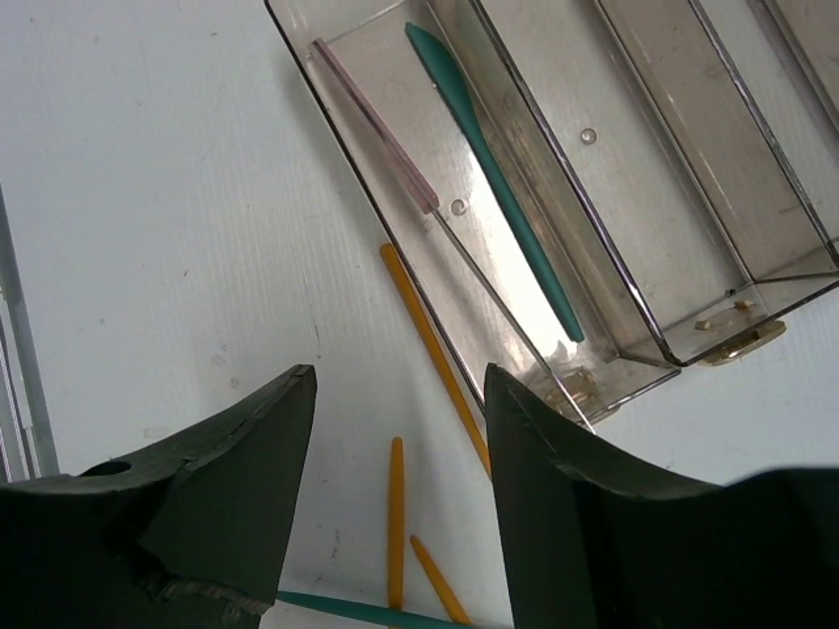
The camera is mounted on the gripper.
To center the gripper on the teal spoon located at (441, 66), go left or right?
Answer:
right
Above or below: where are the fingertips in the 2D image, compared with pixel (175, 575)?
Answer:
above
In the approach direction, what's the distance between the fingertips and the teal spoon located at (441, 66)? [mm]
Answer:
193 millimeters
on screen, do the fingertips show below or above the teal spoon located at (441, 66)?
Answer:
below
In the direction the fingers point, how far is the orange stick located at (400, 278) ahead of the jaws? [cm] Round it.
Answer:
11 centimeters
